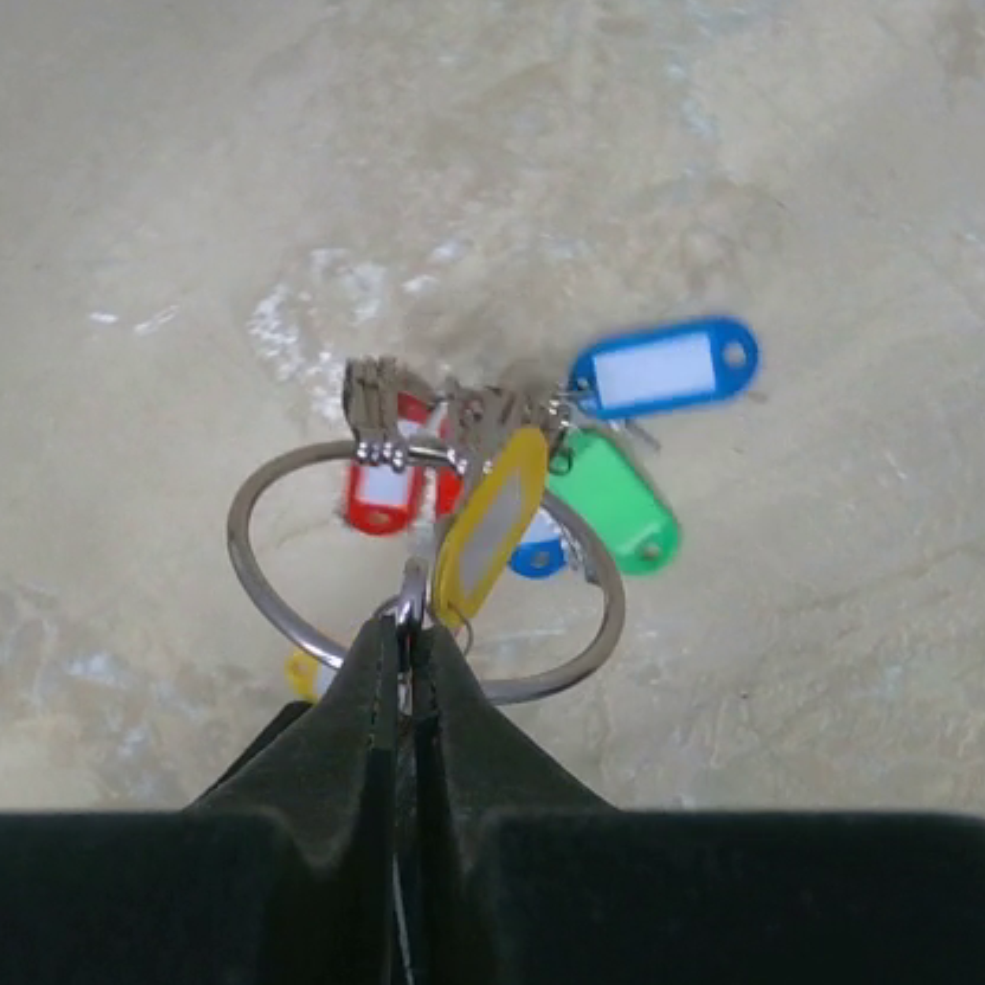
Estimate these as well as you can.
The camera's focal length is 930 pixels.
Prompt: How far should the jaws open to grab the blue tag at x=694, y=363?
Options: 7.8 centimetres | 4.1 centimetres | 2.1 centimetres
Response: 2.1 centimetres

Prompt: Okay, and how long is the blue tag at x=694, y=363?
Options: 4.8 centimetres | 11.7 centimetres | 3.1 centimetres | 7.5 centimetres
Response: 4.8 centimetres

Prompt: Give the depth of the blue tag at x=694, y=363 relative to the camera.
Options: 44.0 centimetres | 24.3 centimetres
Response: 24.3 centimetres

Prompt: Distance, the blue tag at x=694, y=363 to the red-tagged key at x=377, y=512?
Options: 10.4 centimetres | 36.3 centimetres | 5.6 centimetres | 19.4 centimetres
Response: 10.4 centimetres

